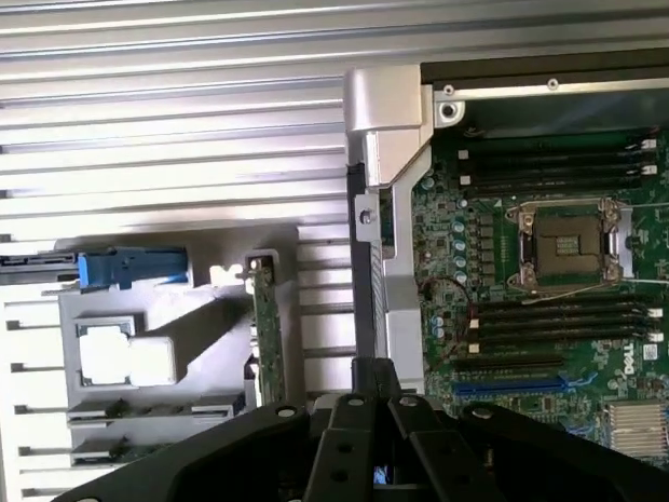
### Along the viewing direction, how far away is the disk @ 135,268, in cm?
26.0 centimeters

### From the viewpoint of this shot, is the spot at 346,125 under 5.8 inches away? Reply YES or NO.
NO

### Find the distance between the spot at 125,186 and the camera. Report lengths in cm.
38.0 centimeters

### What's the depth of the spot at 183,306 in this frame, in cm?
37.6 centimeters

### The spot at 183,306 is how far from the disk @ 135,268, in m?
0.123 meters

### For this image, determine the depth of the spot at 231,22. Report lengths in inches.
14.6 inches

